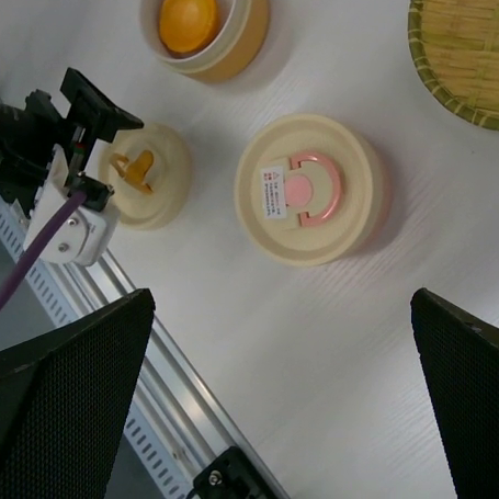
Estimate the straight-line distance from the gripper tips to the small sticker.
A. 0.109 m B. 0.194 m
B. 0.194 m

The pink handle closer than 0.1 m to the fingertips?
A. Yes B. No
B. No

